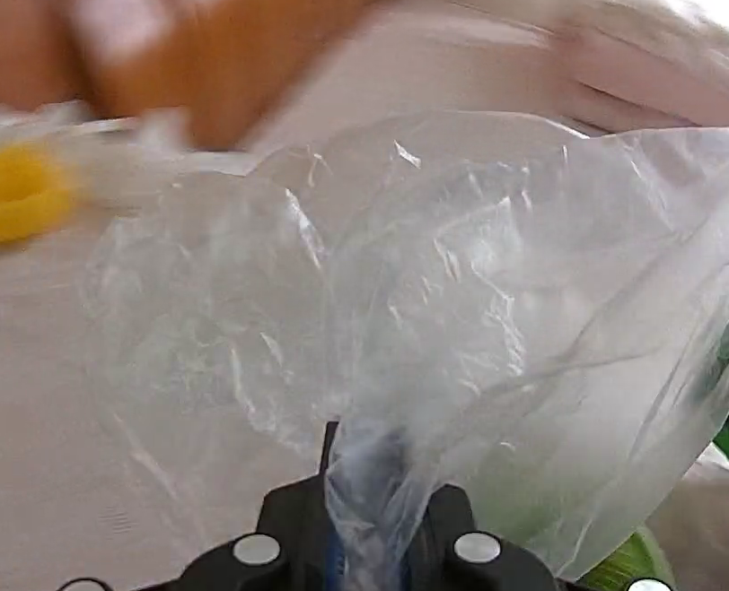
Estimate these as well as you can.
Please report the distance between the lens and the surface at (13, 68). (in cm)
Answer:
45.9
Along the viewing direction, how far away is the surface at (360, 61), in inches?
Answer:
47.7
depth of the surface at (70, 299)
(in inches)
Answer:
12.4
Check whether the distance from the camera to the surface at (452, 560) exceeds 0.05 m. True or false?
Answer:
true
